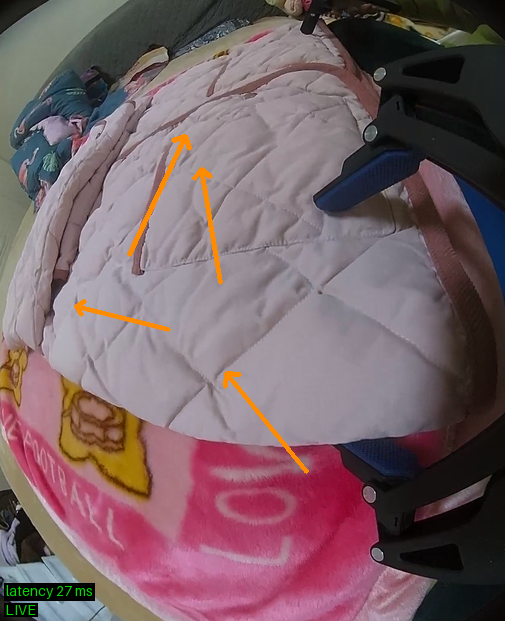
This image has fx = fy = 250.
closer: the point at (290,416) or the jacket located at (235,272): point at (290,416)
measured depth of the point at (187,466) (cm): 13
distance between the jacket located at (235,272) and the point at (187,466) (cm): 12
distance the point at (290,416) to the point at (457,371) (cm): 7
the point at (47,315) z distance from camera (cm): 22
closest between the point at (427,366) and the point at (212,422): point at (427,366)
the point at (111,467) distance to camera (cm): 16
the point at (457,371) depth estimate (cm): 7
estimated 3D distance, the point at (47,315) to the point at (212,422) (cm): 26
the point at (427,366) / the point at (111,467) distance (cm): 23
